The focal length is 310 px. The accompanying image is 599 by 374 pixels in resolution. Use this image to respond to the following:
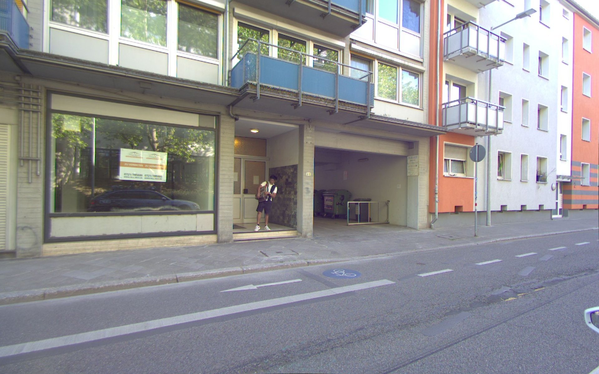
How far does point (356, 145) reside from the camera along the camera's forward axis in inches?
443

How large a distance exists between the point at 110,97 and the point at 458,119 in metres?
11.4

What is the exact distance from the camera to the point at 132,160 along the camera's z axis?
725cm

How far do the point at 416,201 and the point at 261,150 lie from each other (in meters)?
6.35

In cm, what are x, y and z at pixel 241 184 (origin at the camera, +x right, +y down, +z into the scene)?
(-217, -15, 1103)

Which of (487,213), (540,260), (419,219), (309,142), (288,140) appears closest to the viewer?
(540,260)

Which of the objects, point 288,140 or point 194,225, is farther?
point 288,140

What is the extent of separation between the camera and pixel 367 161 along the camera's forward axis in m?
14.7

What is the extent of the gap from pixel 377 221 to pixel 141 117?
9.71 meters

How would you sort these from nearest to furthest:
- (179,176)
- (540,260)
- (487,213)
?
(540,260)
(179,176)
(487,213)

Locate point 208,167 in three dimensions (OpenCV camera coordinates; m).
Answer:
(-2.64, -0.59, 8.68)

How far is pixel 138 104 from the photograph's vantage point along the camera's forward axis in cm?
728

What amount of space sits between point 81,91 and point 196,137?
344 cm

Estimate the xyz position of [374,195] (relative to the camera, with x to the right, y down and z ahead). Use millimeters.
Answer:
(3386, 267, 14321)

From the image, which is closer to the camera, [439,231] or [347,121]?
[347,121]

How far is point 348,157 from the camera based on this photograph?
1601 centimetres

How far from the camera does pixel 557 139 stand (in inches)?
734

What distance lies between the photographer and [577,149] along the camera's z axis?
19458 millimetres

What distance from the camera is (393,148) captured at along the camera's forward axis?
12242mm

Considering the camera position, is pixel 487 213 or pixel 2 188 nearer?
pixel 2 188

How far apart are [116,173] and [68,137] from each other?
558 cm

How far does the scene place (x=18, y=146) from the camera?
612cm

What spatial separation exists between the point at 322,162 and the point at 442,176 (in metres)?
6.87
